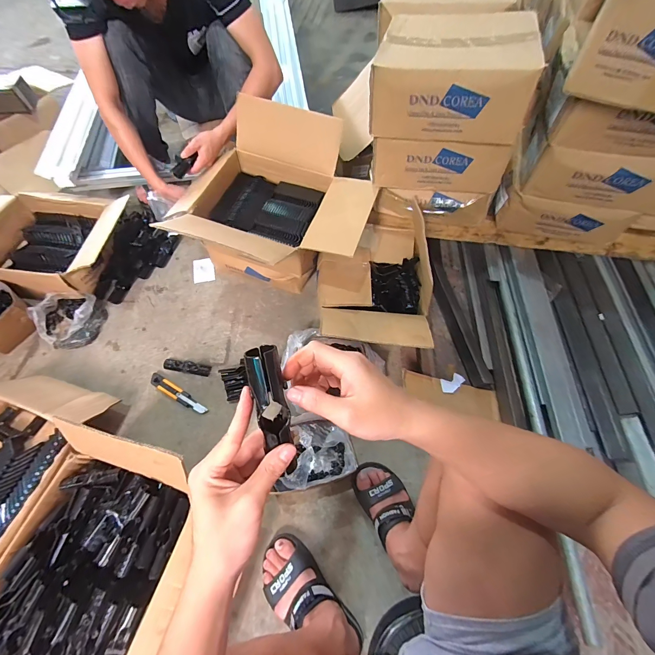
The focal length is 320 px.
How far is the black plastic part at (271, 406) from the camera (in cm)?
31.3
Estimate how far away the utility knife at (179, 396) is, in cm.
85.0
